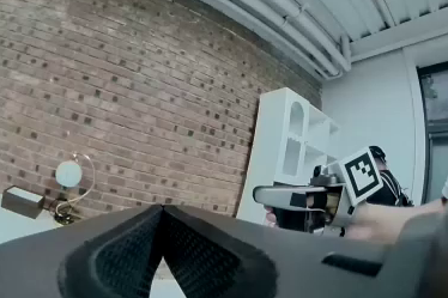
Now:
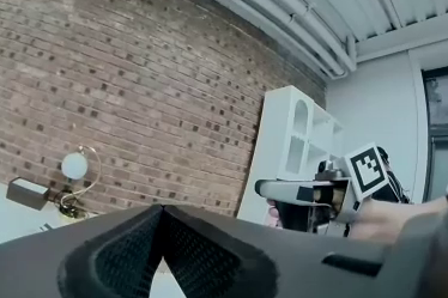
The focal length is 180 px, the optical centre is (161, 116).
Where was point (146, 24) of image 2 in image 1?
[139, 29]
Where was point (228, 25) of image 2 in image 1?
[221, 29]
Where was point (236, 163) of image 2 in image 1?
[233, 167]
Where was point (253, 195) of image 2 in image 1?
[250, 200]
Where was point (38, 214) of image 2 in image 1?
[33, 223]
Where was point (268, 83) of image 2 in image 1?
[263, 85]
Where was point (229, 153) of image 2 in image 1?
[225, 157]
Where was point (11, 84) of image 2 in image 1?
[5, 92]
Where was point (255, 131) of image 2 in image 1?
[251, 133]
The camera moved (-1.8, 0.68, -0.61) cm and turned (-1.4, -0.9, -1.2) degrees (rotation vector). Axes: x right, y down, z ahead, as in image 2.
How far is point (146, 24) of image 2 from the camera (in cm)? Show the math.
Same point in image 1: (139, 29)
Lens distortion: too large to triangulate
Estimated depth ≈ 117.5 cm
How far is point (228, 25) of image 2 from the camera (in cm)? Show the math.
Same point in image 1: (221, 29)
Lens distortion: too large to triangulate
Estimated depth ≈ 139.6 cm
